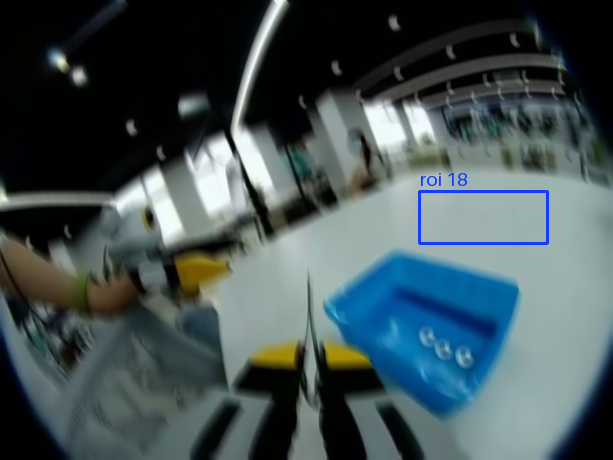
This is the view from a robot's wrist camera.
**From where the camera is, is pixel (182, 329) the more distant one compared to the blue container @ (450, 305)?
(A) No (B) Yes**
(B)

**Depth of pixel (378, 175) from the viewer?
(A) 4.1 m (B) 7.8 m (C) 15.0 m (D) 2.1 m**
(D)

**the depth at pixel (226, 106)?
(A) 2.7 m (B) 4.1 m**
(A)

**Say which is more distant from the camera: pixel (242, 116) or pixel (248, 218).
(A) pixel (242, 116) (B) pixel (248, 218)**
(A)

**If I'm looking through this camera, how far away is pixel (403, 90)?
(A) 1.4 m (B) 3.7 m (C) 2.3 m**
(B)

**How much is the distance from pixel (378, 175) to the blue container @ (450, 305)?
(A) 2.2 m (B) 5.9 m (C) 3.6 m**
(A)

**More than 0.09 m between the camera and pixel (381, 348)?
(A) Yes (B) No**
(A)

